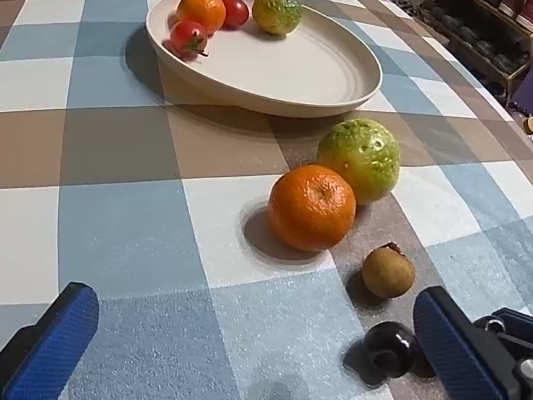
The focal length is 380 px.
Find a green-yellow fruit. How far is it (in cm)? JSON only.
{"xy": [359, 150], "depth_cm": 18.8}
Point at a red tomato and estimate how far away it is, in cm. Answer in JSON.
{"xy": [235, 10], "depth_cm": 31.8}
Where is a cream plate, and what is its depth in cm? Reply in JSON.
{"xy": [314, 72], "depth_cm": 31.4}
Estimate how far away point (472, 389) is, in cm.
6.7
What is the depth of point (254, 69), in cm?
29.2
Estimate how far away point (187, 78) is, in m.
0.236
